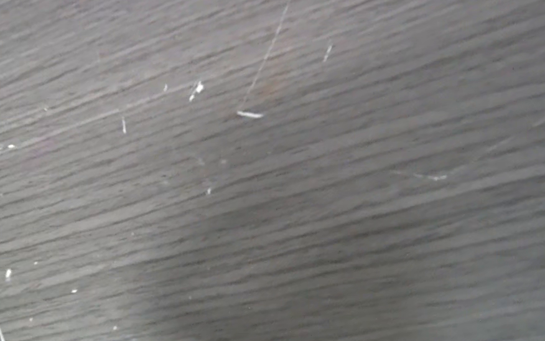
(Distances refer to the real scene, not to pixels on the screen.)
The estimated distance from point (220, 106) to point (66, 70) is 5.6 cm.
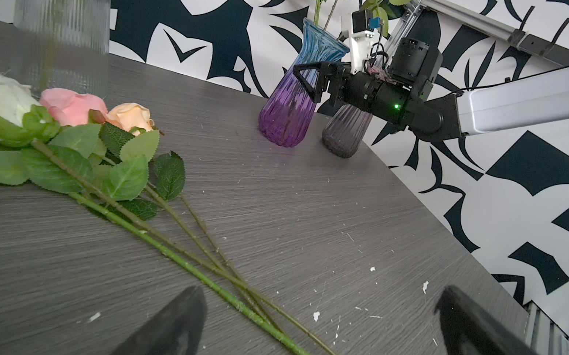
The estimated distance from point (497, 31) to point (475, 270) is 56.5 cm.
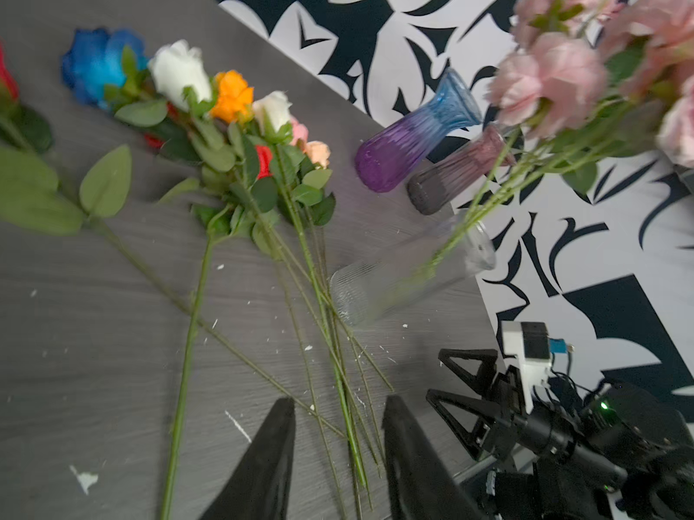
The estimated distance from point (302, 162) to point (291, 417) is 37.7 cm.
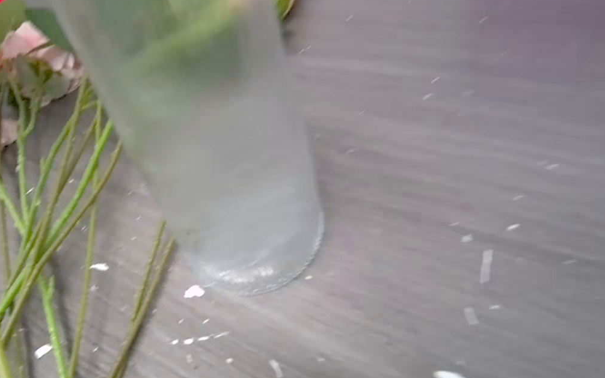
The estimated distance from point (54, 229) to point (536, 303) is 29.2 cm.
